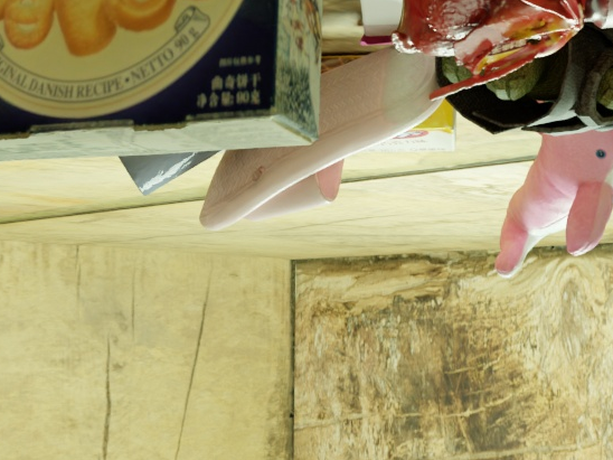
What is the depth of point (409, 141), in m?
0.808
